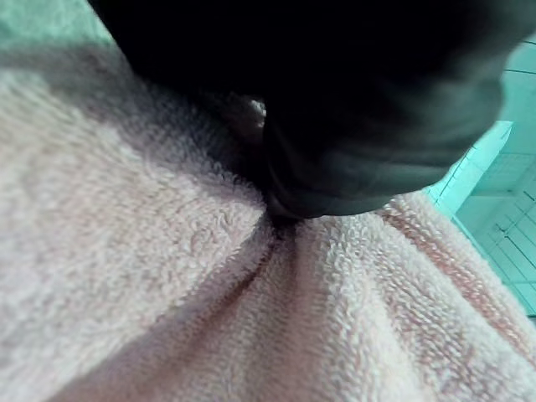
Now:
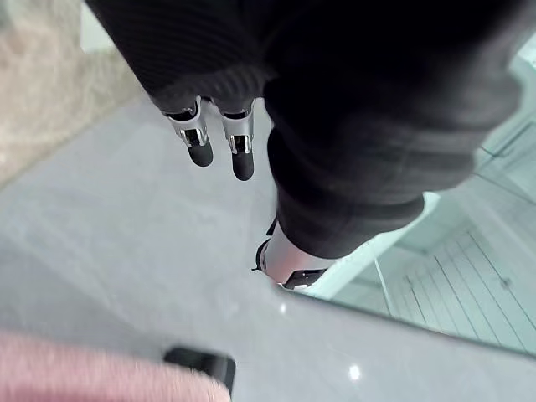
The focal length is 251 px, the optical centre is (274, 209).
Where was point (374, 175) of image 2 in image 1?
on the gripper
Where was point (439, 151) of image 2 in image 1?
on the gripper
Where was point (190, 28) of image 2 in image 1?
on the gripper
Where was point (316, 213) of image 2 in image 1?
on the gripper
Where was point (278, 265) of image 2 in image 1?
moved
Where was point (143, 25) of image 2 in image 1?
on the gripper
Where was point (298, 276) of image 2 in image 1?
on the gripper
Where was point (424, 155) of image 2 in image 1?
on the gripper
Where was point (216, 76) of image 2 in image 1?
on the gripper
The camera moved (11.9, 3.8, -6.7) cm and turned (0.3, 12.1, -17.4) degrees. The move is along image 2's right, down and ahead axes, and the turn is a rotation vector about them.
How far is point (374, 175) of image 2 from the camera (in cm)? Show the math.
In image 1: it moves with the camera, so can't triangulate
Depth by eye ~ 6.1 cm
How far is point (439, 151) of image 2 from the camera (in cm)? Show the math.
In image 1: it moves with the camera, so can't triangulate
Depth by eye ~ 5.6 cm
